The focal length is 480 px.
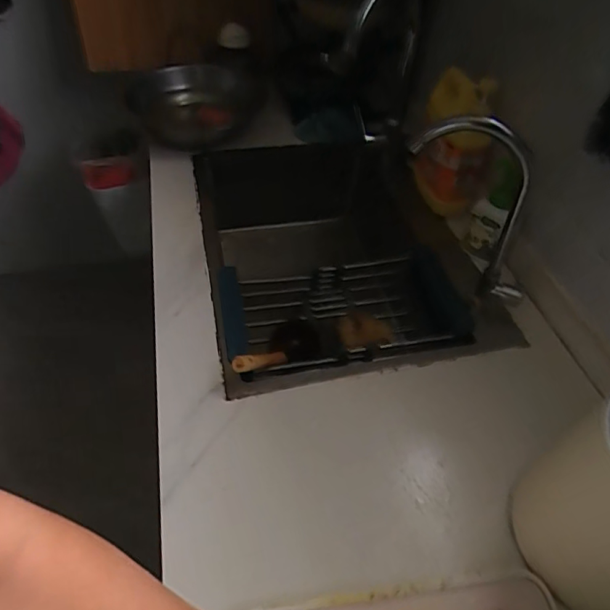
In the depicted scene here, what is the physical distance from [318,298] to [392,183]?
0.36 m

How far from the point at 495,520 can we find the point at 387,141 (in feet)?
2.46

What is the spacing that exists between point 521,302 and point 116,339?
5.061 feet

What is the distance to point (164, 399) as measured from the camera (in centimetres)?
61.7

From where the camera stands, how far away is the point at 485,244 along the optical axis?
2.669ft

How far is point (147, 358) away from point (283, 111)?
1.15 metres

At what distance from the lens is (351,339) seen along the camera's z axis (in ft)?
2.39

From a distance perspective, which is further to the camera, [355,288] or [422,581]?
[355,288]

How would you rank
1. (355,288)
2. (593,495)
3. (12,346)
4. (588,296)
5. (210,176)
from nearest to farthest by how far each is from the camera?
(593,495) → (588,296) → (355,288) → (210,176) → (12,346)

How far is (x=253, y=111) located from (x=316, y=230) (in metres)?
0.30

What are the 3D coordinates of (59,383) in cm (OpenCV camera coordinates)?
(-91.4, 29.3, 178.0)

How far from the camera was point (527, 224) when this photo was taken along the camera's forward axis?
0.75 meters

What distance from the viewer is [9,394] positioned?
175.0 cm

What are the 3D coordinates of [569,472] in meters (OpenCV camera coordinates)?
(0.255, 0.161, 0.460)

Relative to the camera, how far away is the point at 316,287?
836mm

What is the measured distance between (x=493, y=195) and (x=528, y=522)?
19.73 inches

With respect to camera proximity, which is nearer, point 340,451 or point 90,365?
point 340,451

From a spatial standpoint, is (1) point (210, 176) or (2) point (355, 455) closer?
(2) point (355, 455)

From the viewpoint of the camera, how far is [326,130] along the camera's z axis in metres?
1.07

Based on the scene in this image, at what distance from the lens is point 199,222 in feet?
2.70

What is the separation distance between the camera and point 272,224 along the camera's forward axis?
113.7cm

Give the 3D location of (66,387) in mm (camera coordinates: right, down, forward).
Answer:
(-889, 309, 1781)

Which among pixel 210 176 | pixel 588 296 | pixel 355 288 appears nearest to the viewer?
pixel 588 296
